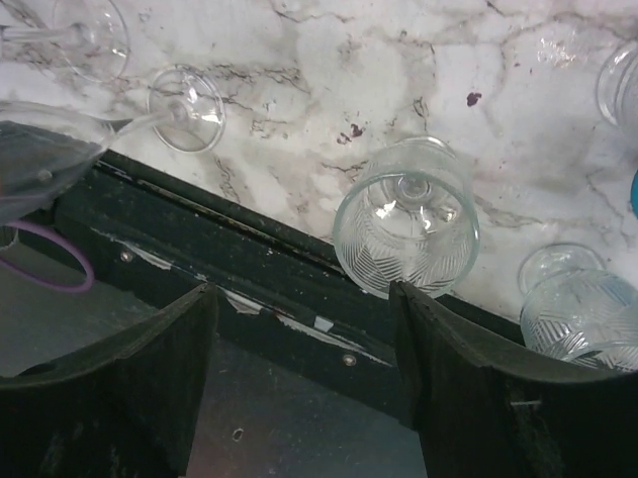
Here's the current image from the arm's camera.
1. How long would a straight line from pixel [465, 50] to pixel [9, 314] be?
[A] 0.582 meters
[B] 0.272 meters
A
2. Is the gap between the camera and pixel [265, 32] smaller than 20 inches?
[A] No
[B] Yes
B
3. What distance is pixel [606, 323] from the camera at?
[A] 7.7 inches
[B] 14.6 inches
A
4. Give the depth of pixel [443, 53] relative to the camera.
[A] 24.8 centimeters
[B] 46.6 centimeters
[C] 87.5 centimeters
A
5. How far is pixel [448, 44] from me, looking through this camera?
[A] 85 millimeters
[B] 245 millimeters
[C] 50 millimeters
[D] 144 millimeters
B
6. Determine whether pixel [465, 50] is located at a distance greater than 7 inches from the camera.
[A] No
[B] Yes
B
